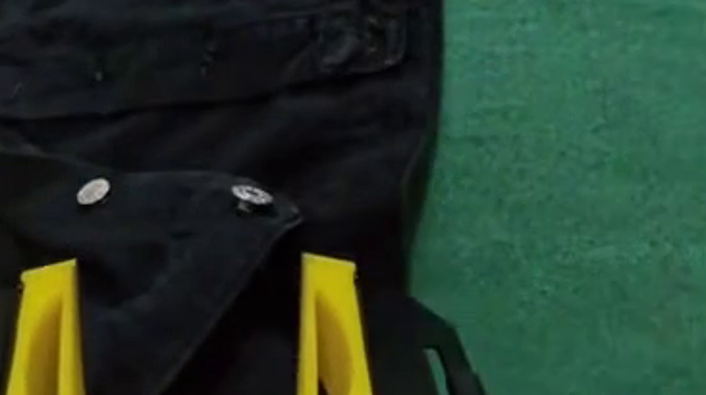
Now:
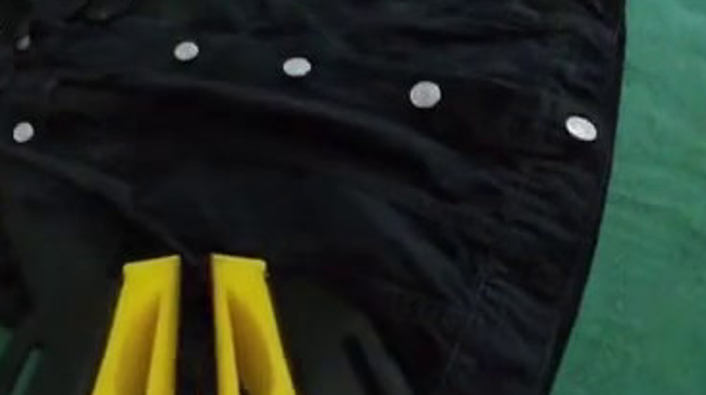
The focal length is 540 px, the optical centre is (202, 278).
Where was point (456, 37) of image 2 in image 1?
out of view
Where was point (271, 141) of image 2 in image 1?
[110, 83]
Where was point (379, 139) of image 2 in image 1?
[207, 41]
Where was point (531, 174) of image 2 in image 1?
out of view
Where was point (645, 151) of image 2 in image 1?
out of view
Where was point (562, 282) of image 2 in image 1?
[410, 91]
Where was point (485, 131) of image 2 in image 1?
out of view
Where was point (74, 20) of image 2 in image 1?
out of view
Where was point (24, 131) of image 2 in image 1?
out of view
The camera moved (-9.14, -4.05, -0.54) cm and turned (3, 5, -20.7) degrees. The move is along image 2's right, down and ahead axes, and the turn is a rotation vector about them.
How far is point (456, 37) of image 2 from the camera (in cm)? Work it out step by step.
In image 1: out of view, so can't triangulate
Depth by eye ≈ 34.0 cm
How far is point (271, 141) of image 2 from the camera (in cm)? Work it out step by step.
In image 1: (110, 83)
Lens distortion: too large to triangulate
Depth by eye ≈ 35.9 cm
